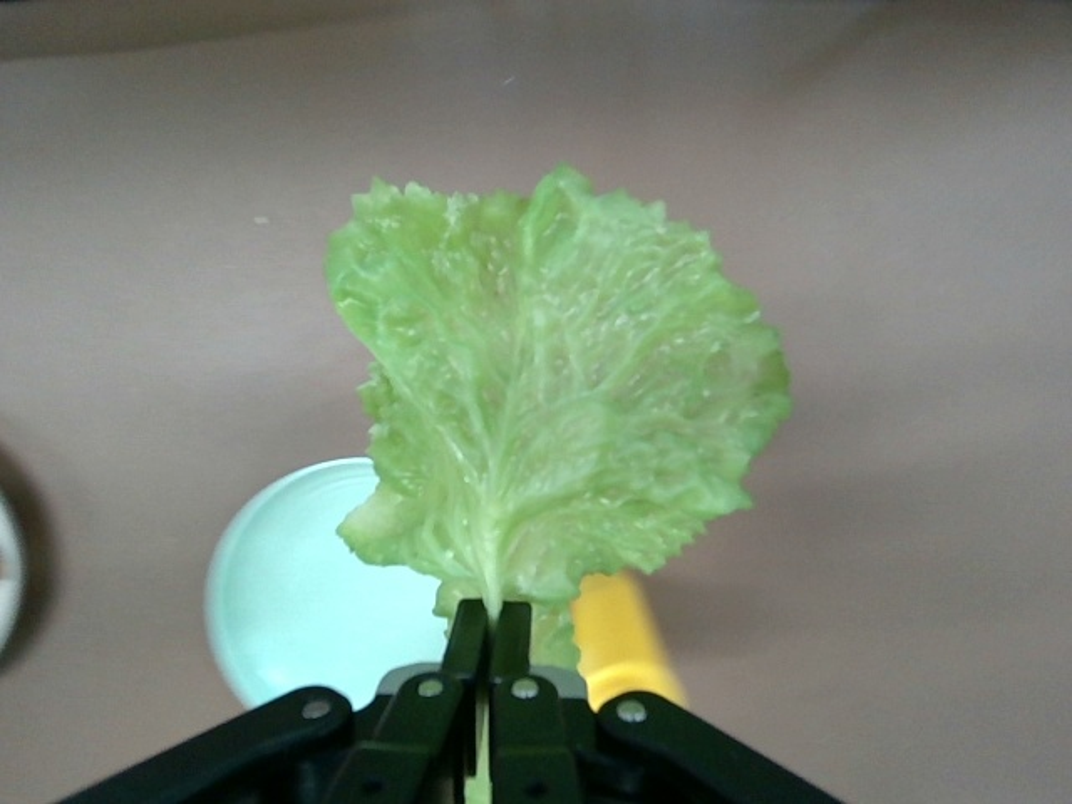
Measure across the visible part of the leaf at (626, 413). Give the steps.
Actual span ≈ 10.6 cm
Endpoints: (372, 427), (788, 405)
Span in pixels = √((788 − 372)² + (427 − 405)²) = 417 px
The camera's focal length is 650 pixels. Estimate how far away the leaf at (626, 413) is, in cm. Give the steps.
Distance = focal length × actual span ÷ span in pixels = 650 × 10.6 ÷ 417 = 16.5 cm
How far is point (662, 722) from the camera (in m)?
0.11
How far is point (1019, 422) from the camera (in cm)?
41.2
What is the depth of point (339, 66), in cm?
39.8
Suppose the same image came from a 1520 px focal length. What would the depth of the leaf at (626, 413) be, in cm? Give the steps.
Distance = focal length × actual span ÷ span in pixels = 1520 × 10.6 ÷ 417 = 38.6 cm
